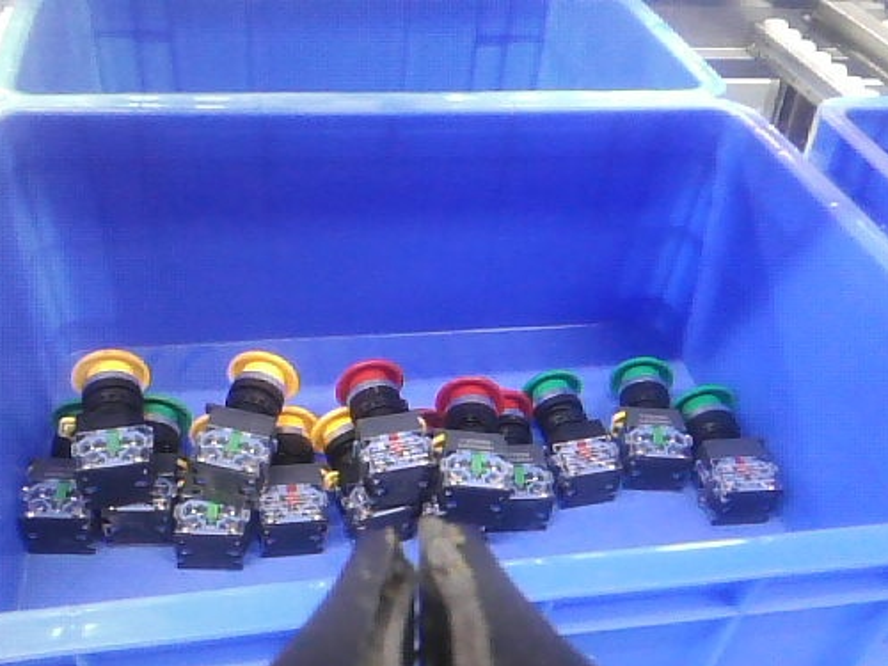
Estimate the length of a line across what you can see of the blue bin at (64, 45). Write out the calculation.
True size ≈ 42.6 cm
Edge pixels: (0, 47), (686, 47)
Apparent size = 686 − 0 = 686 px
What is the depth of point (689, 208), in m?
0.548
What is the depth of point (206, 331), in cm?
55.2
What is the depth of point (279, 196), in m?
0.497
